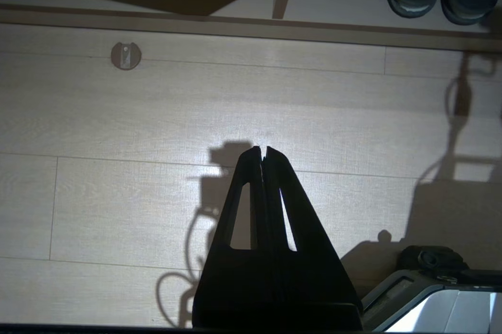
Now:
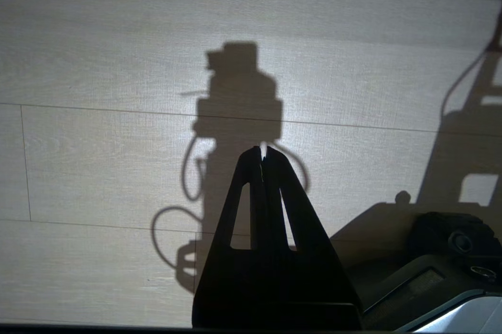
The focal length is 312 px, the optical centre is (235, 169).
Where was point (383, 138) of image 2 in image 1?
[361, 183]
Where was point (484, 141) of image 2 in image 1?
[446, 185]
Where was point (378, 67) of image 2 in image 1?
[349, 126]
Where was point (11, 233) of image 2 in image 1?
[29, 272]
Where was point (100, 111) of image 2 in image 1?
[122, 161]
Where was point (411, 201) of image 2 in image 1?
[392, 239]
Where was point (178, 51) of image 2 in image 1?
[189, 114]
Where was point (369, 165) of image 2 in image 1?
[351, 206]
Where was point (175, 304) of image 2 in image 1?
out of view
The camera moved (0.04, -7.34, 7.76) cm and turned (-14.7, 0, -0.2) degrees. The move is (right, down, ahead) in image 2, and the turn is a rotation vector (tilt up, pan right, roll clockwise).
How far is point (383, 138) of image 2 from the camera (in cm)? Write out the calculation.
In image 1: (361, 183)
Lens distortion: small
Corrected for the turn = (361, 183) rotated by (14.7, 0, 0.2) degrees = (364, 102)
Disparity in y = 102 - 138 = -36 px
Pixels from centre = 102 - 169 = -67 px
Depth = (focal length * move down - pixels from centre * move ahead) / disparity = (312 * (-7.34) - (-67) * 7.76) / (-36) = (-2290.08 - (-519.92)) / (-36) = -1770.16 / (-36) = 49.2 cm
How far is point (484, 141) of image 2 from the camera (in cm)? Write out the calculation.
In image 1: (446, 185)
Lens distortion: small
Corrected for the turn = (446, 185) rotated by (14.7, 0, 0.2) degrees = (450, 105)
Disparity in y = 105 - 141 = -36 px
Pixels from centre = 105 - 169 = -64 px
Depth = (focal length * move down - pixels from centre * move ahead) / disparity = (312 * (-7.34) - (-64) * 7.76) / (-36) = (-2290.08 - (-496.64)) / (-36) = -1793.44 / (-36) = 49.8 cm
